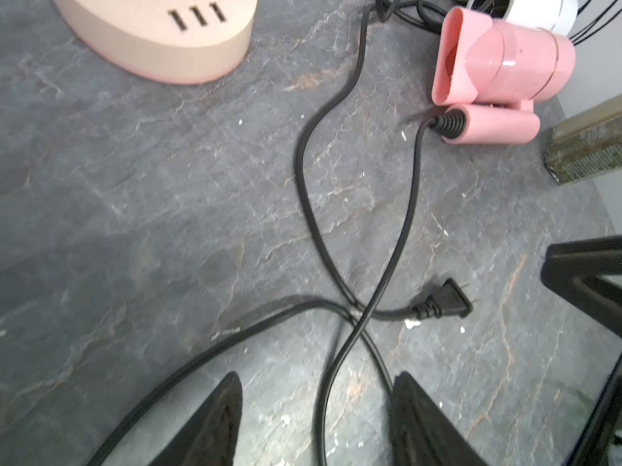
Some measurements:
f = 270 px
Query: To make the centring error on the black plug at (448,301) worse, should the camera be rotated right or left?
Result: left
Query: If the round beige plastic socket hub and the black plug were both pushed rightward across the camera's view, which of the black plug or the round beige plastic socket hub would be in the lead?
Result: the black plug
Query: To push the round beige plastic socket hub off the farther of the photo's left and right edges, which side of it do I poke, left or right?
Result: left
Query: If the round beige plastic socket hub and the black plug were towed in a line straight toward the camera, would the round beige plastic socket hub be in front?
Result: yes
